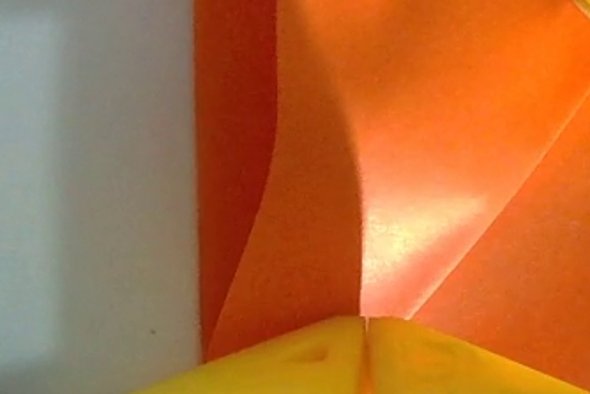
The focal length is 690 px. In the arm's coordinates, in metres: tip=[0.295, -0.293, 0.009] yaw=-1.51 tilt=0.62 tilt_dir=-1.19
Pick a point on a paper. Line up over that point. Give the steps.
Paper: pixel (451, 73)
Going straight down, the gripper lands at: (366, 353)
Gap right in the picture ~ 0.010 m
Gap up in the picture ~ 0.038 m
Picture right, in the arm's axes = (cos(yaw), sin(yaw)) = (cos(-1.51), sin(-1.51)) = (0.061, -0.998)
Picture up, in the arm's axes = (-sin(yaw), cos(yaw)) = (0.998, 0.061)
Move = gap right * picture right + gap up * picture up = 0.010 * (0.061, -0.998) + 0.038 * (0.998, 0.061) = (0.039, -0.008) m
New position = tip + move = (0.295, -0.293) + (0.039, -0.008) = (0.334, -0.301) m
Length of the move = sqrt(0.039**2 + (-0.008)**2) = 0.040 m
Lined up to begin with (within 0.02 m)? 0.040 >= 0.02, so no
